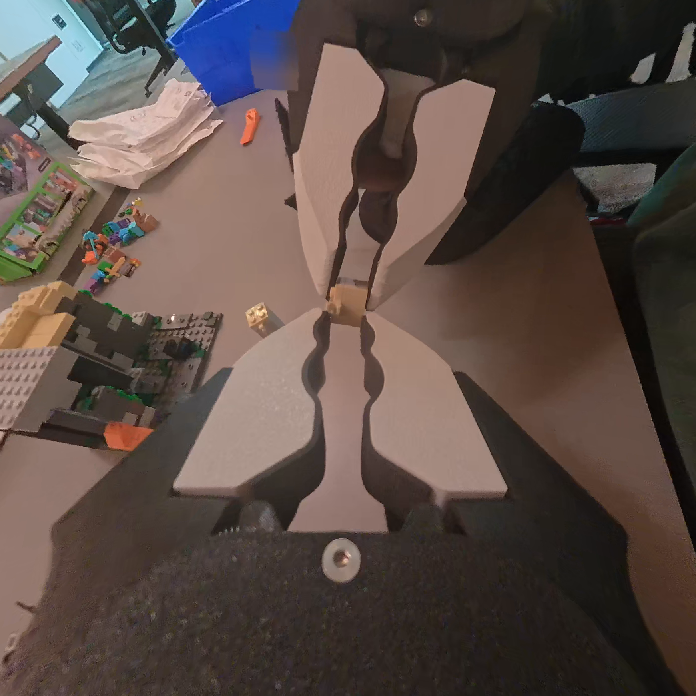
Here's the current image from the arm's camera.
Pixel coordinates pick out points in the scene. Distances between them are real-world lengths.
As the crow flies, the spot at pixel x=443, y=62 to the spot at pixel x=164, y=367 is 29 centimeters.
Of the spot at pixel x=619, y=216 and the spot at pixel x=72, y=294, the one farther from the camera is the spot at pixel x=619, y=216.
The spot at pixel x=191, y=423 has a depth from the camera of 8 centimeters.
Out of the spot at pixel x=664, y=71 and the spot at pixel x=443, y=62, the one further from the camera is the spot at pixel x=664, y=71.
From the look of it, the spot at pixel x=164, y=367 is 29 centimeters from the camera.
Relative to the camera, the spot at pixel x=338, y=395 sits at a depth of 23 centimeters.
